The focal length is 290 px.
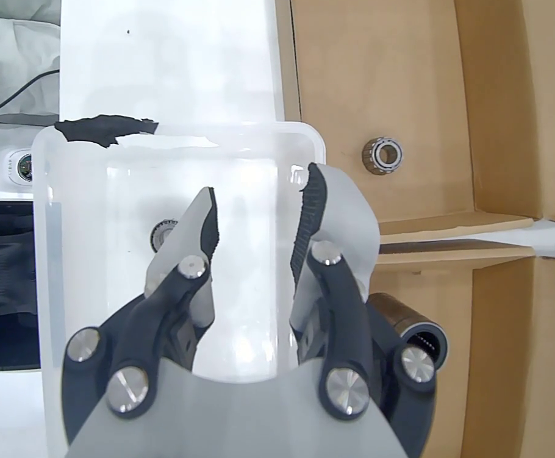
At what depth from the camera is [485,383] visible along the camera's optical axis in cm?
32.5

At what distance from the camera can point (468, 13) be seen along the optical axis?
10.98 inches

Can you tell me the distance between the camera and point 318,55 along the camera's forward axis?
0.902 ft

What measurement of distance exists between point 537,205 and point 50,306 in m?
0.397

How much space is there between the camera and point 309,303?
0.094 meters

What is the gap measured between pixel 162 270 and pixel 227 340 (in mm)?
238

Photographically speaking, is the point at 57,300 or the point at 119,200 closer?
the point at 57,300

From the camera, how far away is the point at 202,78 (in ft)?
0.869

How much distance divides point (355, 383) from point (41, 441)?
1.296 meters

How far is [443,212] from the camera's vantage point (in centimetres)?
31.8

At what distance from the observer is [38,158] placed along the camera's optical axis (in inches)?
6.66

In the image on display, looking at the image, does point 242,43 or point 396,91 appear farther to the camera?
point 396,91

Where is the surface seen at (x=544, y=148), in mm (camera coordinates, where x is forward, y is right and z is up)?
(255, 236, 69)

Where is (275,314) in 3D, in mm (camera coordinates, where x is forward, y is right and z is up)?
(308, -5, -87)

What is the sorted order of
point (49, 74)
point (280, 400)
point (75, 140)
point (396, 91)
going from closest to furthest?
point (280, 400) → point (75, 140) → point (396, 91) → point (49, 74)

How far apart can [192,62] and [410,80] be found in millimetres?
225

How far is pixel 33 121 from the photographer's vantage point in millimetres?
454

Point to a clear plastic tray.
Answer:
(46,257)
